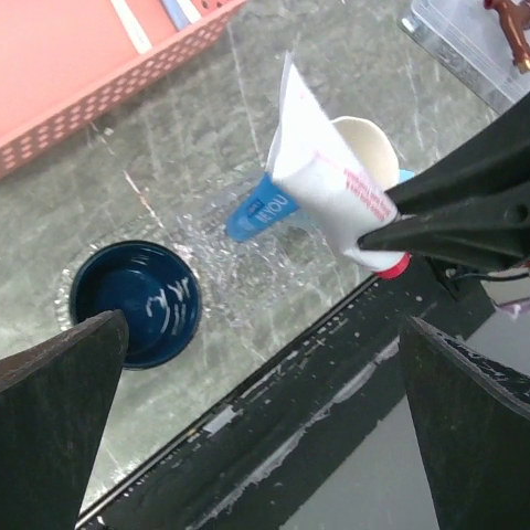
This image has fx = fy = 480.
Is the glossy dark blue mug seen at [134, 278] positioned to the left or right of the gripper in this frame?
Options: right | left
left

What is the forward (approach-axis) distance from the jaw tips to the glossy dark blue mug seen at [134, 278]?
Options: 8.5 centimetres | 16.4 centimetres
16.4 centimetres

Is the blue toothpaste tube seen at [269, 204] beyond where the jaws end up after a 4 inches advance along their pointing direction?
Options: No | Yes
Yes

